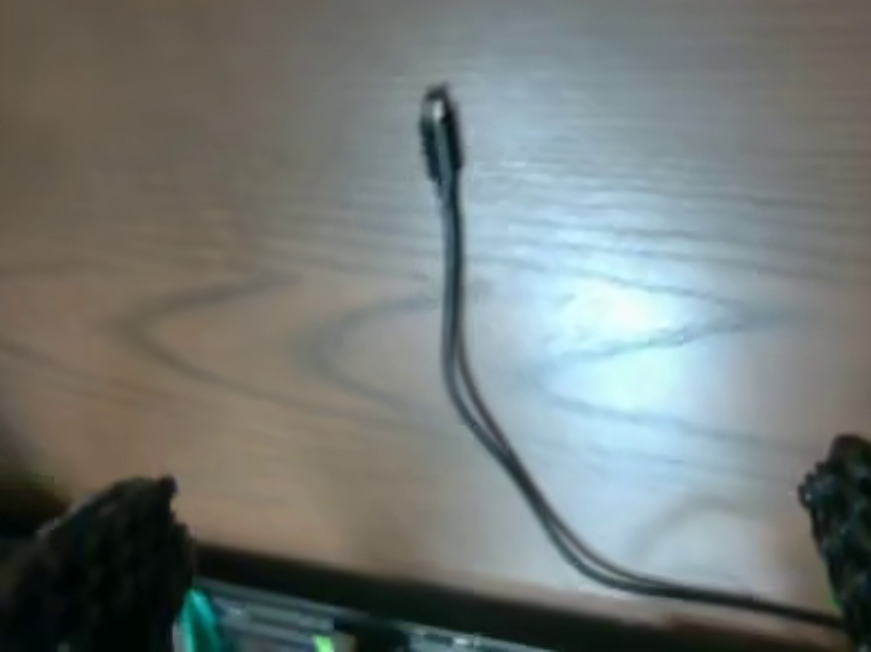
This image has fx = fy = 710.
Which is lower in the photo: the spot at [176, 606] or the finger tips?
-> The spot at [176, 606].
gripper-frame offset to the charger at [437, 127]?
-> 0 inches to the left / 0 inches up / 7 inches forward.
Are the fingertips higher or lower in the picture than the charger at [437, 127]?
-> Lower.
